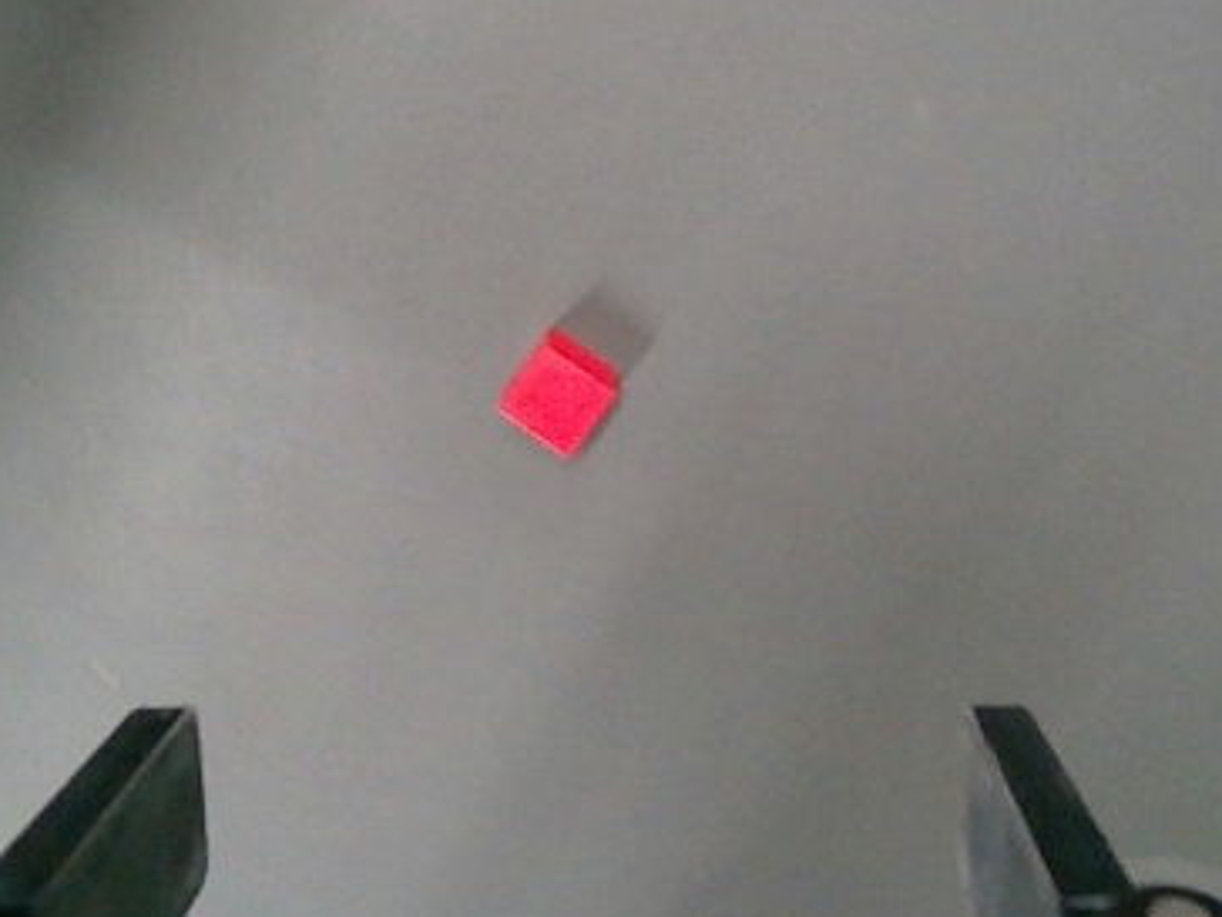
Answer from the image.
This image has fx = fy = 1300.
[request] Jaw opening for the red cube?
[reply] About 4 cm.
